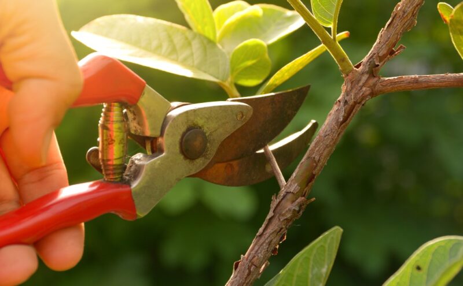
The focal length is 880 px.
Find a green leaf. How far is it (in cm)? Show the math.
Location: (157, 46)
Endpoints: (72, 32), (228, 65)
Apparent size = √((228 - 72)² + (65 - 32)²) = 159 px
True size ≈ 6.7 cm
Depth = focal length × true size / apparent size = 880 × 6.7 / 159 = 37.1 cm
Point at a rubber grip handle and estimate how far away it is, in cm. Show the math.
Location: (108, 81)
Endpoints: (83, 75), (144, 89)
Apparent size = √((144 - 83)² + (89 - 75)²) = 63 px
True size ≈ 2.4 cm
Depth = focal length × true size / apparent size = 880 × 2.4 / 63 = 33.5 cm
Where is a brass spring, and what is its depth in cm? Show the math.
Location: (112, 141)
Endpoints: (112, 103), (113, 181)
Apparent size = √((113 - 112)² + (181 - 103)²) = 78 px
True size ≈ 3.1 cm
Depth = focal length × true size / apparent size = 880 × 3.1 / 78 = 35.0 cm
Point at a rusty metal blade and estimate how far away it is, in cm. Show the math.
Location: (258, 162)
Endpoints: (191, 175), (318, 126)
Apparent size = √((318 - 191)² + (175 - 126)²) = 136 px
True size ≈ 6.0 cm
Depth = focal length × true size / apparent size = 880 × 6.0 / 136 = 38.8 cm
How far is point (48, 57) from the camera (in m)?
0.31
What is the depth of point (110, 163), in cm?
35.2
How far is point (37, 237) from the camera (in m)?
0.34
